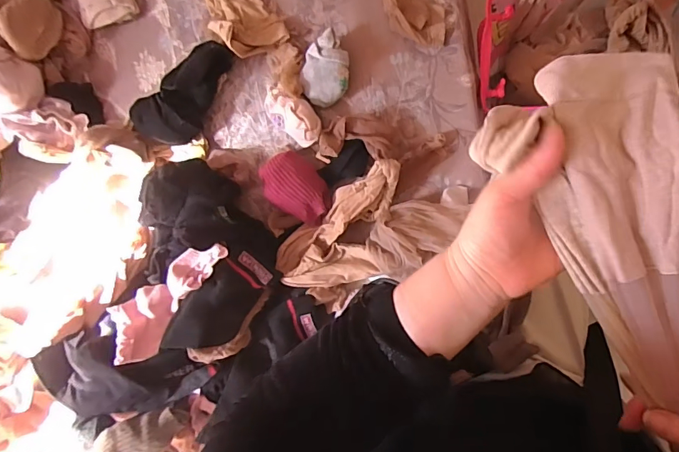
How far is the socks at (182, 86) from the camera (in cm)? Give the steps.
Edges: (142, 139), (234, 55)
Physical size: about 15.1 cm
Size in pixels = sqrt((234 - 142)^2 + (139 - 55)^2) = 125 px
Focal length: about 430 px
Distance from the camera = focal length * physical size / size in pixels = 430 * 15.1 / 125 = 51.9 cm
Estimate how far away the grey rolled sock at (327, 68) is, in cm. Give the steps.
Edges: (327, 28), (326, 108)
Physical size: about 9.7 cm
Size in pixels = sqrt((327 - 326)^2 + (108 - 28)^2) = 80 px
Distance from the camera = focal length * physical size / size in pixels = 430 * 9.7 / 80 = 52.1 cm
